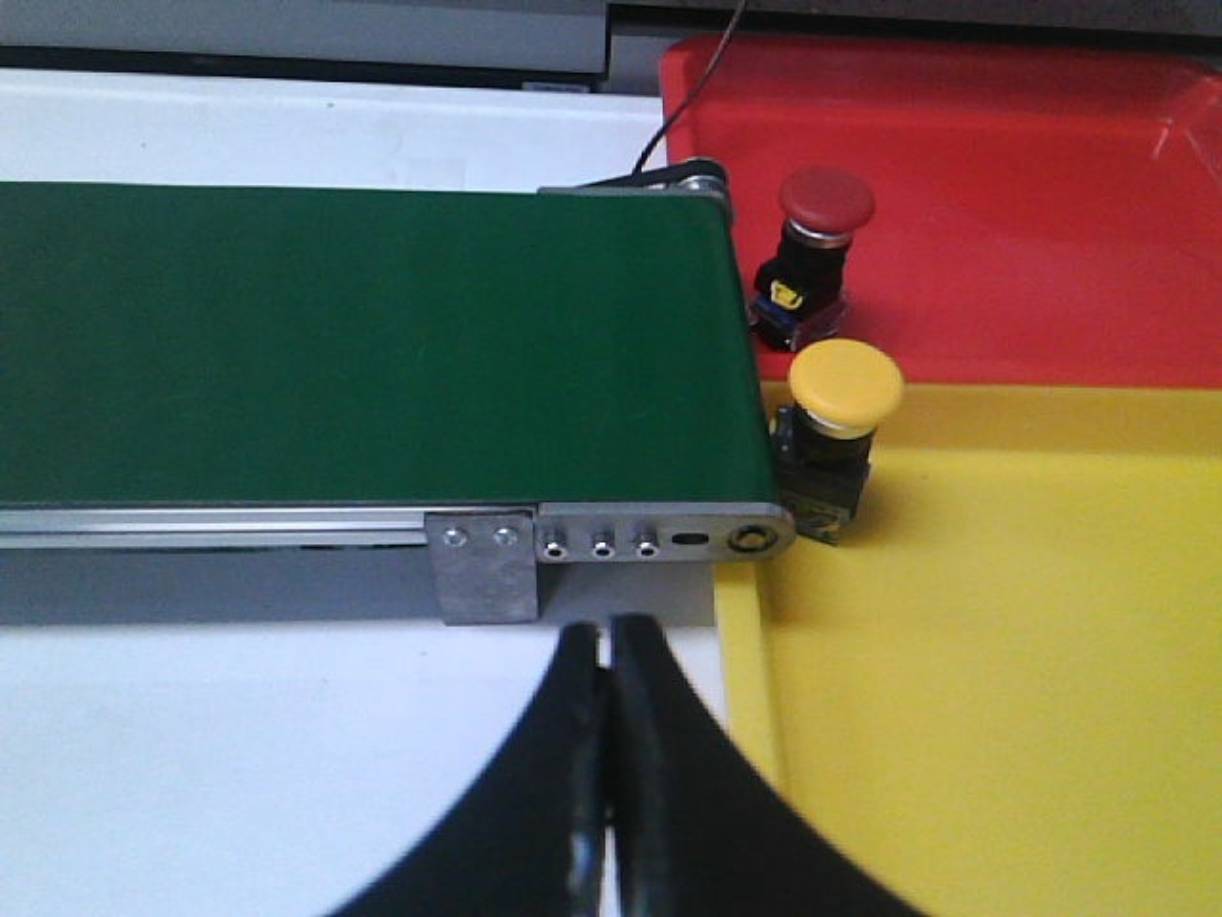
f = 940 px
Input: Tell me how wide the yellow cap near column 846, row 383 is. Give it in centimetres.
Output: About 3.6 cm.
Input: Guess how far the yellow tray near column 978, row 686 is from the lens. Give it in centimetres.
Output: The depth is 32.9 cm.
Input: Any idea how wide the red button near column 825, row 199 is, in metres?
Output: That'd be about 0.037 m.
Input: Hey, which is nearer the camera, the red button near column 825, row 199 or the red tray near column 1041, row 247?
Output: The nearer one is the red button.
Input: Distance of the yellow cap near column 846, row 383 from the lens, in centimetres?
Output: The depth is 31.1 cm.
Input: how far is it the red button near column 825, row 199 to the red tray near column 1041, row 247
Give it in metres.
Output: Straight line: 0.176 m.
